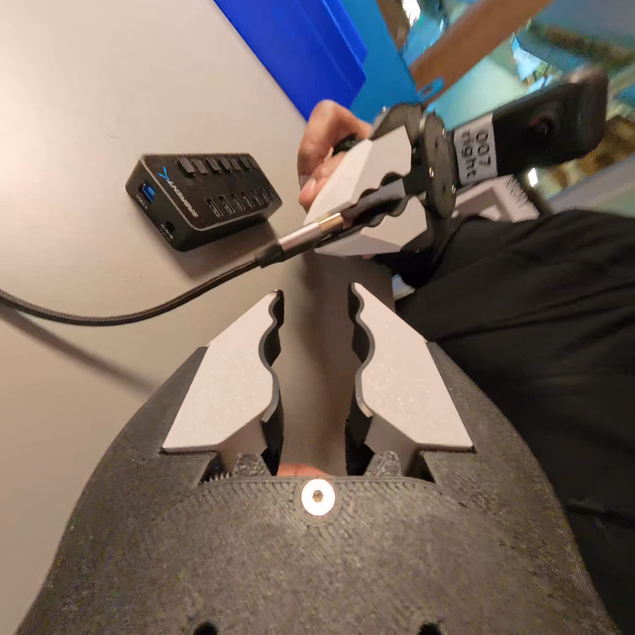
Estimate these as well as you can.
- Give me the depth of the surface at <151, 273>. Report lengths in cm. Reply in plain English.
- Estimated at 15.1 cm.
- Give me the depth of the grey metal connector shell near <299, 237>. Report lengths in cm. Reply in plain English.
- Estimated at 12.4 cm.
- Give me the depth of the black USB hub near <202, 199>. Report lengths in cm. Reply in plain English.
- Estimated at 16.7 cm.
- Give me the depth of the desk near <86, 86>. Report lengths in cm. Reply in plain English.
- Estimated at 16.2 cm.
